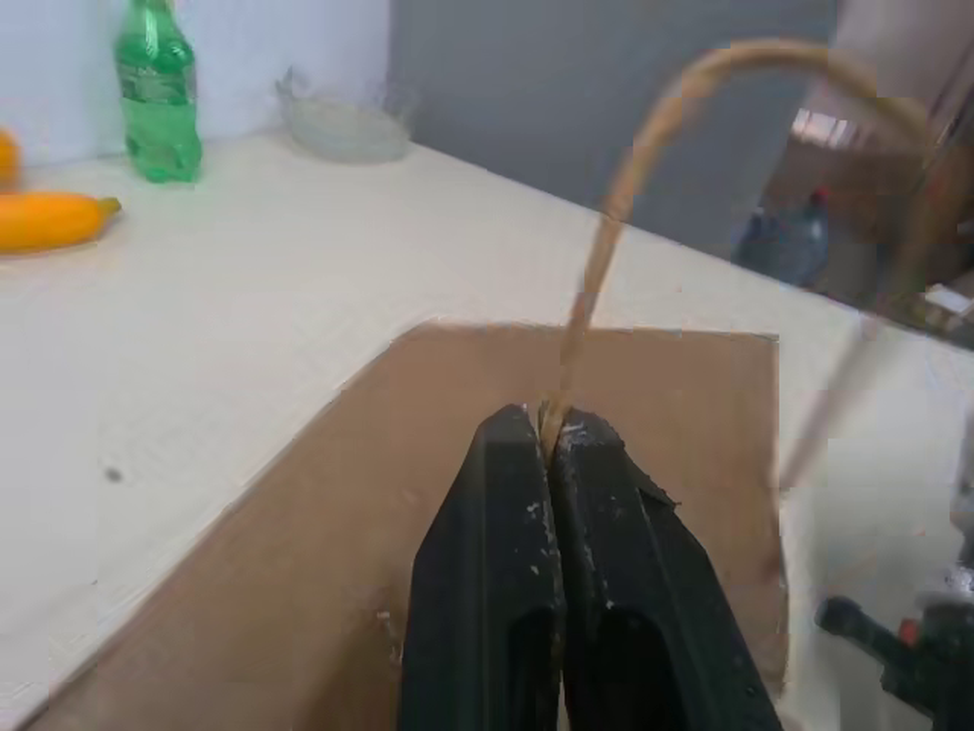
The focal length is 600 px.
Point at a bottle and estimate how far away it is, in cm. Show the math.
Location: (154, 52)
Opposite edges: (122, 93), (193, 87)
Size in the image = √((193 − 122)² + (93 − 87)²) = 71 px
Actual size ≈ 5.8 cm
Distance = focal length × actual size ÷ size in the image = 600 × 5.8 ÷ 71 = 49.0 cm
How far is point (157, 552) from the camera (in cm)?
24.5
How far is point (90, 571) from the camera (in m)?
0.234
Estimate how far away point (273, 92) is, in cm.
70.7
